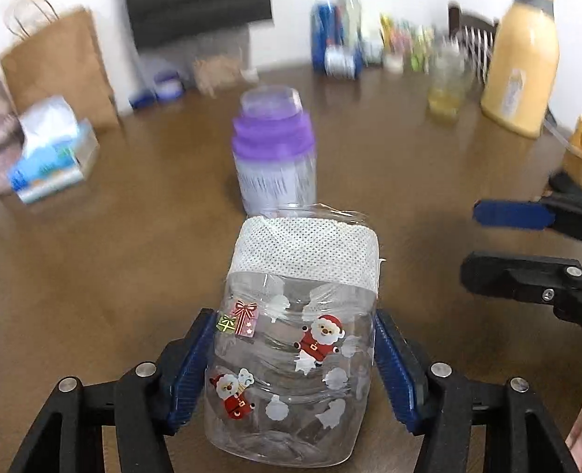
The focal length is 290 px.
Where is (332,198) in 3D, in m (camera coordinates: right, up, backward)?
(0.038, 0.035, -0.265)

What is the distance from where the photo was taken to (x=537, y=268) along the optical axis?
0.080 meters

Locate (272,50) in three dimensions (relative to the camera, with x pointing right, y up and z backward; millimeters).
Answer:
(-46, 458, -599)

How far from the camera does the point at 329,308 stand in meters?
0.093

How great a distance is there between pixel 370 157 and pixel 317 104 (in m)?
0.174

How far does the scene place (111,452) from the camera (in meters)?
0.116

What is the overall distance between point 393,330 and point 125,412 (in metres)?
0.088

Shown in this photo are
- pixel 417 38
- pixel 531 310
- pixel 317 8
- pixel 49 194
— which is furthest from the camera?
pixel 417 38

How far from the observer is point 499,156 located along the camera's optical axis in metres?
0.328

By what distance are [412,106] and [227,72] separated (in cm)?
36.0

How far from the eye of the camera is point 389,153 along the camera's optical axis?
1.050 ft

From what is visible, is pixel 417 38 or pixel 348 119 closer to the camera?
pixel 348 119

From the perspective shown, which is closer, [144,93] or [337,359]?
[337,359]

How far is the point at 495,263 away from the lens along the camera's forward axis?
92 millimetres

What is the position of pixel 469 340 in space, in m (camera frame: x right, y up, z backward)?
(0.125, -0.073, -0.163)

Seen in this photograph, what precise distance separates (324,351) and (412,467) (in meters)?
0.113

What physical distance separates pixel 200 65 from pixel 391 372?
1.891 feet

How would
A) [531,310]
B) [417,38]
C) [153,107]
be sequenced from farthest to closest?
[417,38]
[153,107]
[531,310]

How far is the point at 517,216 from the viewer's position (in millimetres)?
147

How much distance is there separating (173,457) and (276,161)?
20.4cm

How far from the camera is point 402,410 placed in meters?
0.066

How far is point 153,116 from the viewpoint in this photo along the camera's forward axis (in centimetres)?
45.0
